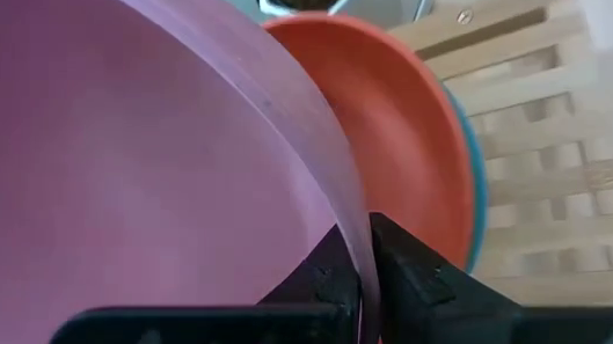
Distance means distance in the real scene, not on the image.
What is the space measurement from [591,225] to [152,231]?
0.673ft

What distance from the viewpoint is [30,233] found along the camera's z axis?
144 mm

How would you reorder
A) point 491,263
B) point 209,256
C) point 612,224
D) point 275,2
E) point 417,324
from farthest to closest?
point 275,2
point 491,263
point 612,224
point 209,256
point 417,324

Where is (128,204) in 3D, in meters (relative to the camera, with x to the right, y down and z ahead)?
(-0.067, 0.012, 0.145)

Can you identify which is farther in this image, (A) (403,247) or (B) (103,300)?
(B) (103,300)

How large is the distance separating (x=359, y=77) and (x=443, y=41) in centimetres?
8.0

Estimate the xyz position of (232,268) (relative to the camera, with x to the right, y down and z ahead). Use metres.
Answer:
(-0.027, 0.035, 0.140)

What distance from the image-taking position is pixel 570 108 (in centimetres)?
18.7

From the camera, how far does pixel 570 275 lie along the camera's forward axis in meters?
0.184

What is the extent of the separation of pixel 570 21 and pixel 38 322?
11.01 inches

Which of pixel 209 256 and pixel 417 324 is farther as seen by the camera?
pixel 209 256

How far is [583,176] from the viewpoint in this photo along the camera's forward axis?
0.600 ft

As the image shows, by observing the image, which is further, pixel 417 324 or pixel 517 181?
pixel 517 181

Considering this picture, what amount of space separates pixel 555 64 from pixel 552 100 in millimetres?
20

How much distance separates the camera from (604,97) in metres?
0.180

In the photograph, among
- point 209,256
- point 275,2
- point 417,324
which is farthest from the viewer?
point 275,2

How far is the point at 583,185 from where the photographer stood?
183 mm

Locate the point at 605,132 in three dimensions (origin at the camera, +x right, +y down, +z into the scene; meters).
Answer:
(0.151, -0.020, 0.179)

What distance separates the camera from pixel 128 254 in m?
0.148

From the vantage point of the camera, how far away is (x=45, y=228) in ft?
0.474

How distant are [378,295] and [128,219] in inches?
4.25

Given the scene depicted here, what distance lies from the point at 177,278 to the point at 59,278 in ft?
0.144

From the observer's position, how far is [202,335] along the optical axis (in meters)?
0.036
